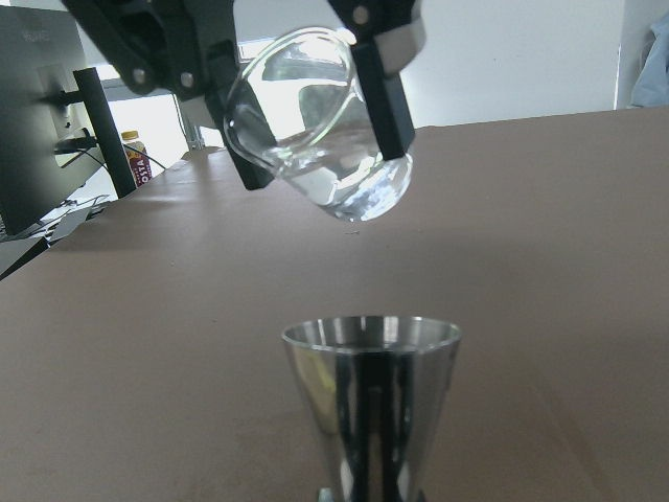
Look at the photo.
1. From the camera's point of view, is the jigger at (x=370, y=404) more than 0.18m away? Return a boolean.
False
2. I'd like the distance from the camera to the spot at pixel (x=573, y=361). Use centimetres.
Around 37.1cm.
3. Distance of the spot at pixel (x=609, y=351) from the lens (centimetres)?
Around 37.4cm.
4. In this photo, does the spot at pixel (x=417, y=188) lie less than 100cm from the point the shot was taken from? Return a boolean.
True
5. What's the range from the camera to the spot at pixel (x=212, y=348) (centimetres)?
Around 44.5cm.
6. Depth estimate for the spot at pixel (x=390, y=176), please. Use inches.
Around 7.7in.
